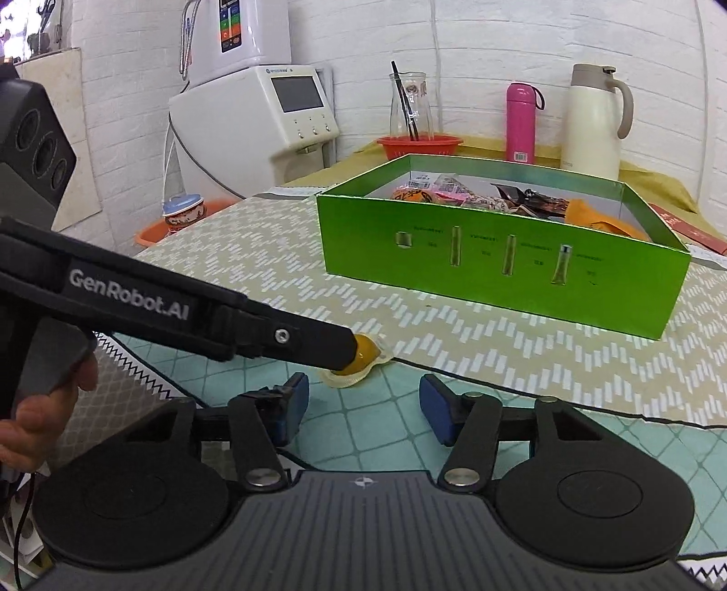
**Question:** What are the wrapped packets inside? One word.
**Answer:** Box

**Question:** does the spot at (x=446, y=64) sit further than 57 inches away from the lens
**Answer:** Nope.

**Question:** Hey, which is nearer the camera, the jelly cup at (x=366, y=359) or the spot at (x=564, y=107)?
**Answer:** The jelly cup at (x=366, y=359).

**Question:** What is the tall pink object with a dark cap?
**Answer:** A drink bottle

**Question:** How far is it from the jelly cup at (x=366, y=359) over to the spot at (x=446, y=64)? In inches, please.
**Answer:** About 29.7 inches.

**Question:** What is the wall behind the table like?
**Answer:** It is a white-painted brick wall.

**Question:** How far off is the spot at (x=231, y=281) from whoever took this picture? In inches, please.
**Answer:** About 11.5 inches.

